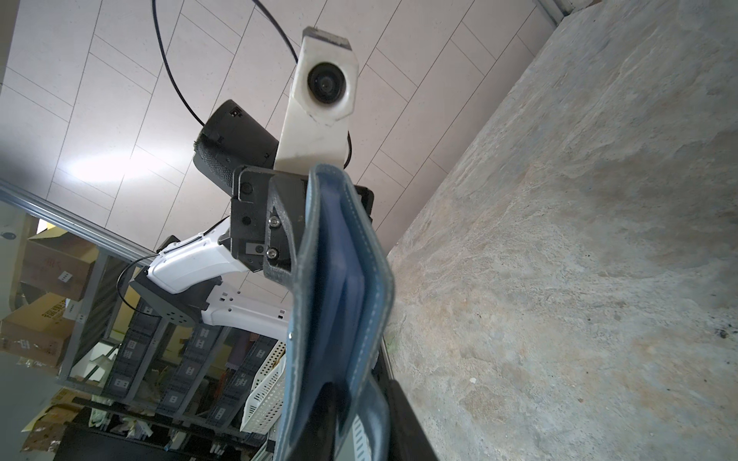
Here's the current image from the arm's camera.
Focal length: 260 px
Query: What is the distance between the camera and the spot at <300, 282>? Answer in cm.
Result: 7.5 centimeters
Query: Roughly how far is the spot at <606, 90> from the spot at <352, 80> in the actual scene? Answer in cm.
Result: 44.8 centimeters
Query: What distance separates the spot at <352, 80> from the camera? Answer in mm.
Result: 151 millimeters
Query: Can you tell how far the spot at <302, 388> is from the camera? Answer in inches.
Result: 3.2 inches
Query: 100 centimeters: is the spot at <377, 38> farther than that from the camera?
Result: no
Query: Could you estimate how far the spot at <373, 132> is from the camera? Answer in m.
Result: 0.666 meters
